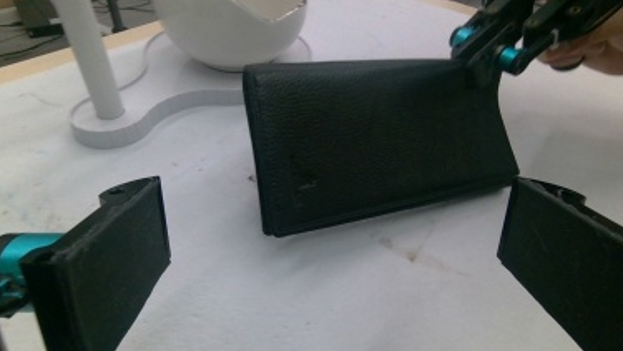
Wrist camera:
From the camera's view, compared with the black wallet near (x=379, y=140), is the white bowl near (x=233, y=25) right or left?
A. right B. left
Answer: B.
Is the black wallet wider than 20 centimetres across?
A. Yes B. No
Answer: B.
From what you can see on screen, is the black wallet up or down from the white bowl near (x=233, y=25)?
A. up B. down
Answer: B.
